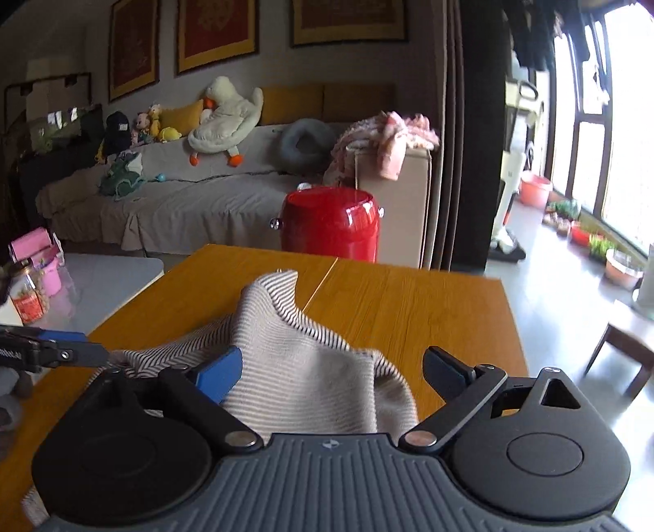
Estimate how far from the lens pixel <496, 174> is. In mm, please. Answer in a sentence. As far as I can tell, pixel <496, 174> is 1259mm from the camera.
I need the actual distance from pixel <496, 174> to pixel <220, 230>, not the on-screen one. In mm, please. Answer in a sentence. The Euclidean distance from pixel <496, 174> to pixel <220, 230> measures 1282mm.
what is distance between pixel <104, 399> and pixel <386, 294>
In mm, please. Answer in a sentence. Between pixel <104, 399> and pixel <386, 294>, the distance is 365mm.
